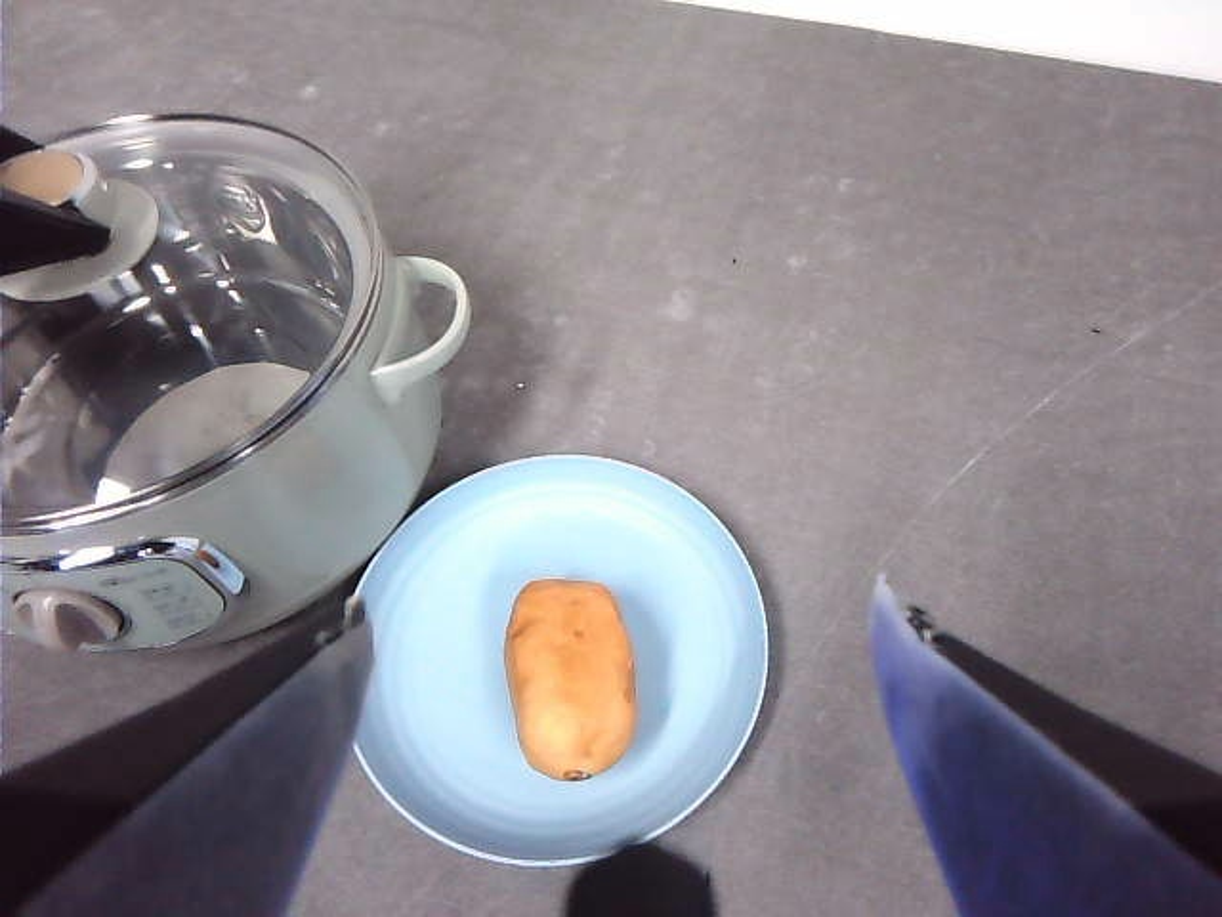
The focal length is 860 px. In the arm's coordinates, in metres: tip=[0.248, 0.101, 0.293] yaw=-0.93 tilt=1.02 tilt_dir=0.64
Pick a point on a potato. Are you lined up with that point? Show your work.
Potato: at (566, 639)
Going straight down, the gripper lands: below the image
Offset right in the image ~ -0.023 m
Offset up in the image ~ 0.098 m
Image right, in the arm's axes = (cos(yaw), sin(yaw)) = (cos(-0.93), sin(-0.93)) = (0.598, -0.802)
Image up, in the arm's axes = (-sin(yaw), cos(yaw)) = (0.802, 0.598)
Move = offset right * image right + offset up * image up = -0.023 * (0.598, -0.802) + 0.098 * (0.802, 0.598) = (0.065, 0.077) m
New position = tip + move = (0.248, 0.101) + (0.065, 0.077) = (0.313, 0.178) m
Distance to move = sqrt(0.065**2 + 0.077**2) = 0.101 m
Lined up (within 0.02 m)? 0.101 >= 0.02, so no
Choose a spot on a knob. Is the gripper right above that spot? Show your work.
Knob: at (62, 619)
Going straight down, the gripper lands: below the image
Offset right in the image ~ -0.225 m
Offset up in the image ~ 0.095 m
Image right, in the arm's axes = (cos(yaw), sin(yaw)) = (cos(-0.93), sin(-0.93)) = (0.598, -0.802)
Image up, in the arm's axes = (-sin(yaw), cos(yaw)) = (0.802, 0.598)
Move = offset right * image right + offset up * image up = -0.225 * (0.598, -0.802) + 0.095 * (0.802, 0.598) = (-0.058, 0.237) m
New position = tip + move = (0.248, 0.101) + (-0.058, 0.237) = (0.190, 0.338) m
Distance to move = sqrt((-0.058)**2 + 0.237**2) = 0.244 m
Lined up (within 0.02 m)? 0.244 >= 0.02, so no
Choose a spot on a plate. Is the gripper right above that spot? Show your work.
Plate: at (575, 516)
Going straight down, the gripper lands: below the image
Offset right in the image ~ -0.025 m
Offset up in the image ~ 0.189 m
Image right, in the arm's axes = (cos(yaw), sin(yaw)) = (cos(-0.93), sin(-0.93)) = (0.598, -0.802)
Image up, in the arm's axes = (-sin(yaw), cos(yaw)) = (0.802, 0.598)
Move = offset right * image right + offset up * image up = -0.025 * (0.598, -0.802) + 0.189 * (0.802, 0.598) = (0.137, 0.133) m
New position = tip + move = (0.248, 0.101) + (0.137, 0.133) = (0.385, 0.234) m
Distance to move = sqrt(0.137**2 + 0.133**2) = 0.191 m
Lined up (within 0.02 m)? 0.191 >= 0.02, so no
